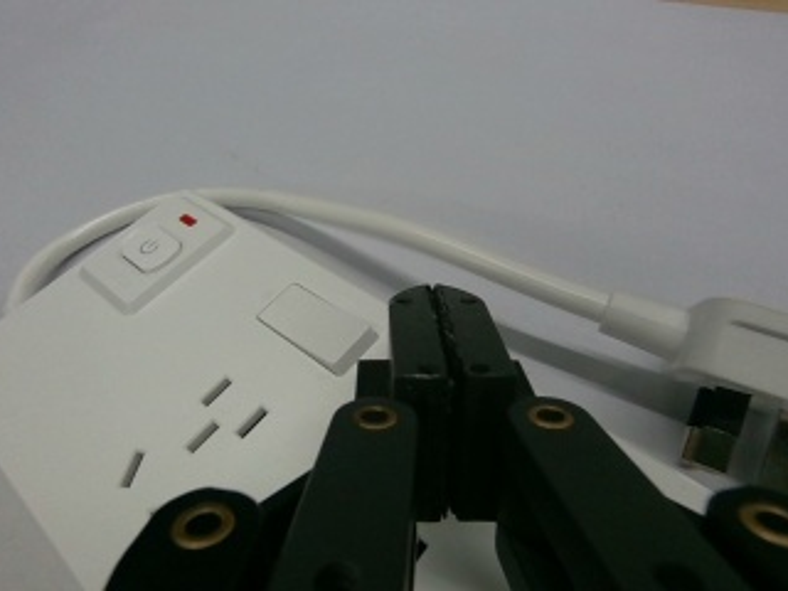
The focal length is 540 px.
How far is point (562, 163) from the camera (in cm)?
19.3
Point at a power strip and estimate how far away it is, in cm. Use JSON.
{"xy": [156, 385], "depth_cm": 12.4}
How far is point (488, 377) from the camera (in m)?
0.075
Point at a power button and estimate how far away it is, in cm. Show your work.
Pixel: (148, 245)
Opposite edges: (134, 263), (165, 232)
Apparent size = √((165 − 134)² + (263 − 232)²) = 44 px
Actual size ≈ 1.2 cm
Depth = focal length × actual size ÷ apparent size = 540 × 1.2 ÷ 44 = 14.7 cm
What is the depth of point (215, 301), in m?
0.138
